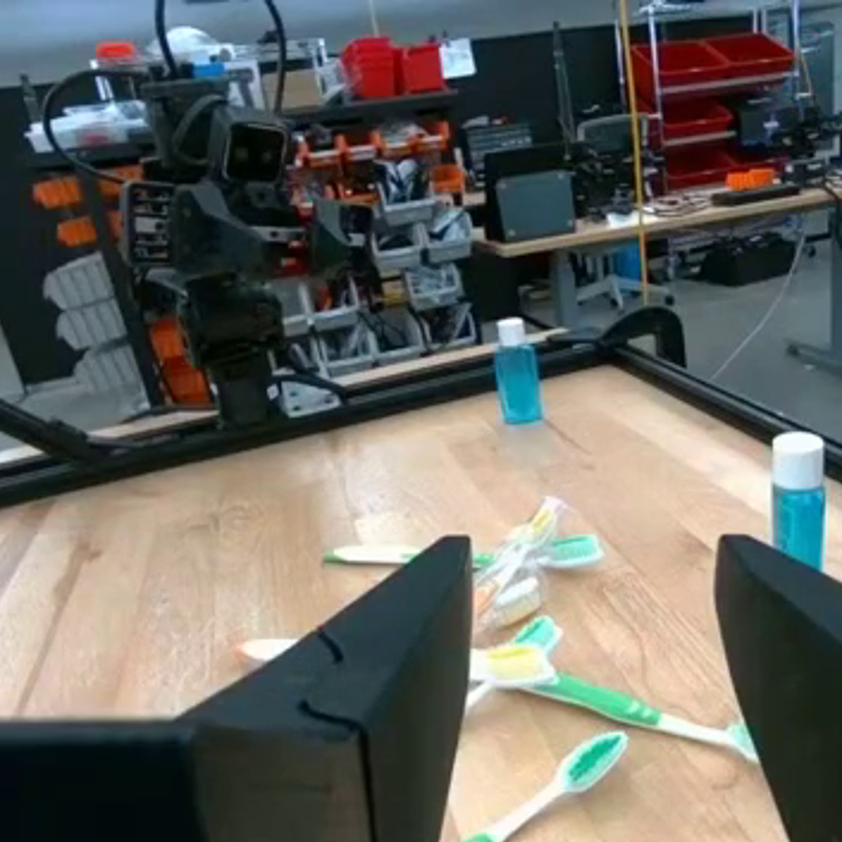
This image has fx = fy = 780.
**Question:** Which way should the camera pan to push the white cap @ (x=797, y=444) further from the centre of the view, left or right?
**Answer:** Left

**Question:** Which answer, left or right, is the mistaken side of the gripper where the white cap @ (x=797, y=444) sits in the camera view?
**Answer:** Left

